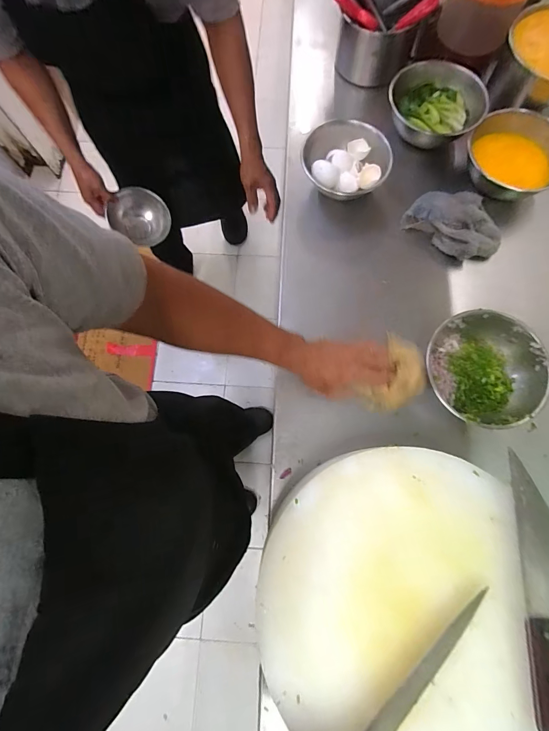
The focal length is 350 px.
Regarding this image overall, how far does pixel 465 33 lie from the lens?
72.3 centimetres

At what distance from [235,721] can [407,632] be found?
3.959 feet

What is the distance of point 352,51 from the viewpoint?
2.276 feet

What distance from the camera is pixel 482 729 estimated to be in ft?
1.21

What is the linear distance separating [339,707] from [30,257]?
49.3 centimetres

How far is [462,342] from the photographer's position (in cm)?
55.5

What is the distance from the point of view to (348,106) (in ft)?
2.55

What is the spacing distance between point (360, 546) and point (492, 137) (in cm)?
72.7

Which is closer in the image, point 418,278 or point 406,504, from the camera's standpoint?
point 406,504

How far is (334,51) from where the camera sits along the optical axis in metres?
0.72

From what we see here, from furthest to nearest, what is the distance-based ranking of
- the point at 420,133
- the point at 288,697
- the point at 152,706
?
1. the point at 152,706
2. the point at 420,133
3. the point at 288,697

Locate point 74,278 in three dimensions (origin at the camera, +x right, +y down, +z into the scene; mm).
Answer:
(-133, -58, 233)

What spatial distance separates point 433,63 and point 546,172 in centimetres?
28.9

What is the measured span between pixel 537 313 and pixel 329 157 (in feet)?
1.56

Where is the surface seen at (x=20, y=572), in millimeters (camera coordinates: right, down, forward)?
(-127, 103, 174)

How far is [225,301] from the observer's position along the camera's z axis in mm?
431

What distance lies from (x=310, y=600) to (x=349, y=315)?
0.41 m

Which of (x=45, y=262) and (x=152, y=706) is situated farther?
(x=152, y=706)

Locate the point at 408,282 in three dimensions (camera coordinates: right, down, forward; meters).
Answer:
(0.221, -0.137, 0.578)

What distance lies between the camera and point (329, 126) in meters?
0.63

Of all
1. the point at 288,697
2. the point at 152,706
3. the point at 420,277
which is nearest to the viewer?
the point at 288,697

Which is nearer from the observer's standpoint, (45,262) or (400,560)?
(45,262)

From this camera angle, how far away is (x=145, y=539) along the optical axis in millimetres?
354
